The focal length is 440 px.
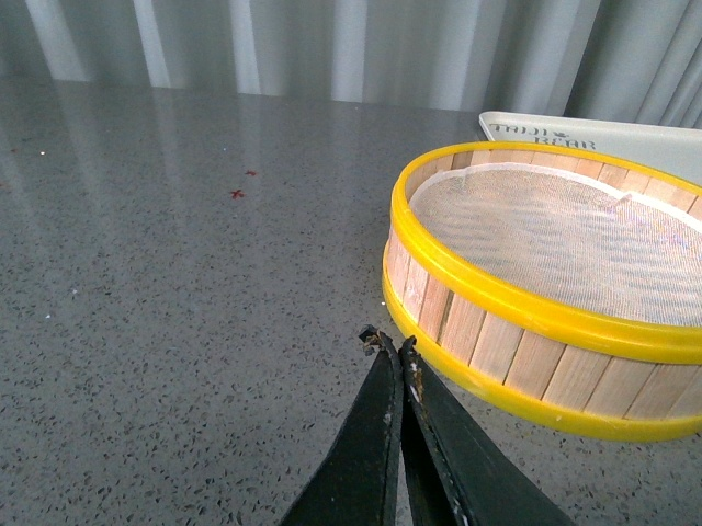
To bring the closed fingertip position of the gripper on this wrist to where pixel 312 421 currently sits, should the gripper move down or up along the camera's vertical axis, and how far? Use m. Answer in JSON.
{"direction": "down", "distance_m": 0.047}

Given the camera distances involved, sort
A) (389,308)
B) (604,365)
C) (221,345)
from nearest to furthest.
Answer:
(604,365), (221,345), (389,308)

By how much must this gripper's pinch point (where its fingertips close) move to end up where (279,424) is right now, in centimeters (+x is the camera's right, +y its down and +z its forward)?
(-4.1, 4.8, 9.4)

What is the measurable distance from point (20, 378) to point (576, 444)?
0.26 m

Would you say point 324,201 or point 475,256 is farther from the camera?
point 324,201

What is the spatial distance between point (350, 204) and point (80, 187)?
0.24m

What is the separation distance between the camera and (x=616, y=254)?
0.28 m

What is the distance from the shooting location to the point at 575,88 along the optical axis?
2.150 feet

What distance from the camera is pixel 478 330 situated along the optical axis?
0.20 metres

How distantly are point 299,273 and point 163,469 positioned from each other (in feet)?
0.48

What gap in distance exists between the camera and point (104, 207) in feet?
1.16

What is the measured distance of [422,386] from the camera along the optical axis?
0.08 m

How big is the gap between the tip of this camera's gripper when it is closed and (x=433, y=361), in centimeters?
13.4

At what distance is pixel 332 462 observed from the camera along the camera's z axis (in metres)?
0.07

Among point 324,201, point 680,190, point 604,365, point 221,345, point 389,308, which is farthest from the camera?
point 324,201

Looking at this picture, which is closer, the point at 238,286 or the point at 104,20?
the point at 238,286

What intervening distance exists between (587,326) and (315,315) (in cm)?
14.4

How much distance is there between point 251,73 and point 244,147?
0.733 ft

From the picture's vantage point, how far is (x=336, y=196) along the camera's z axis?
1.288ft

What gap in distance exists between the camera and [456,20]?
59.0cm

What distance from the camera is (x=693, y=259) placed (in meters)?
0.28

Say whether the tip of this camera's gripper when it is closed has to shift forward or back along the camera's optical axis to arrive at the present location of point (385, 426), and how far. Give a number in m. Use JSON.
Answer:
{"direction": "back", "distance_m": 0.029}

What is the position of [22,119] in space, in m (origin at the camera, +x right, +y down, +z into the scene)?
(-0.397, -0.181, 0.525)

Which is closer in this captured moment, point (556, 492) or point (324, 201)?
point (556, 492)

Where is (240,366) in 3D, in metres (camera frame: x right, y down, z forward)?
(-0.056, 0.049, 0.223)

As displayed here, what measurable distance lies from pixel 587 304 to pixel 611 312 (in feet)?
0.04

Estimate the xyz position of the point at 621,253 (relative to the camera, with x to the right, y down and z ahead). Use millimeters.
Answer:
(176, -10, 283)
